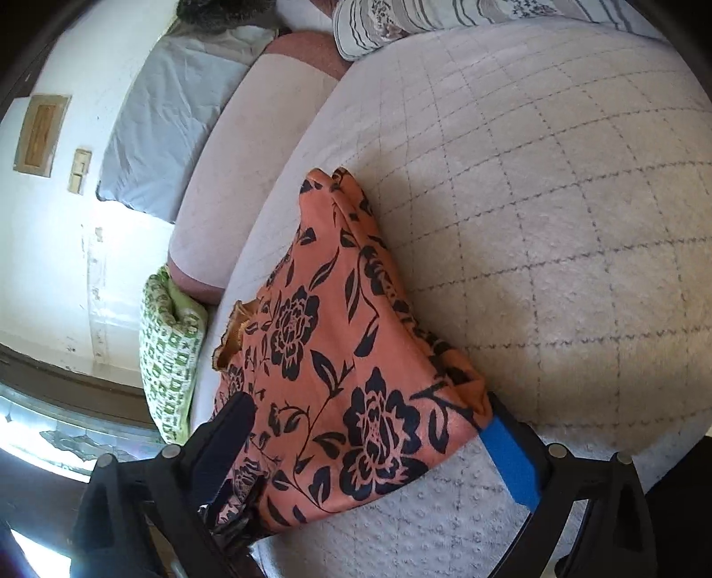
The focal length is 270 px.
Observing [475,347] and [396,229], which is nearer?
[475,347]

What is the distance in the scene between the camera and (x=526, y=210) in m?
0.097

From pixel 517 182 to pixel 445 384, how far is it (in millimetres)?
96

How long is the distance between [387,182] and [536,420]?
0.570 ft

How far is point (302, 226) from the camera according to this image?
22.3cm

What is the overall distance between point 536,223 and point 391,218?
0.315 ft

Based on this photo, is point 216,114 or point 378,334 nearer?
point 378,334

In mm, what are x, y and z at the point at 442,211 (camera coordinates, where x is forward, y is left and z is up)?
(136, -44, 54)

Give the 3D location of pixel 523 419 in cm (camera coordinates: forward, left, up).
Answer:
(8.4, -6.2, -4.0)

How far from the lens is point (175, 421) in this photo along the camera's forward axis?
0.649 meters

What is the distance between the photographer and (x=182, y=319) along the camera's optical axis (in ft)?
2.029

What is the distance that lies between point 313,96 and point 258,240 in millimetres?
336

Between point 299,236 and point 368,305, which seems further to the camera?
point 299,236

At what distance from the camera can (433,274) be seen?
0.133 metres

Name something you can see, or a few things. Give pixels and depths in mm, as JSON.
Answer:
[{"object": "pale quilted bed cover", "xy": [556, 222], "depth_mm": 84}, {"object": "green-and-white checked pillow", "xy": [171, 356], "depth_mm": 600}, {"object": "pinkish bolster", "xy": [249, 156], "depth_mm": 493}, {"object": "amber neckline", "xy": [234, 334], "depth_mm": 351}]

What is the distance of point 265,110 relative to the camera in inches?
17.42

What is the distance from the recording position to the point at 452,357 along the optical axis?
0.100m

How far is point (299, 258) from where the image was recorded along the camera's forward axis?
214mm
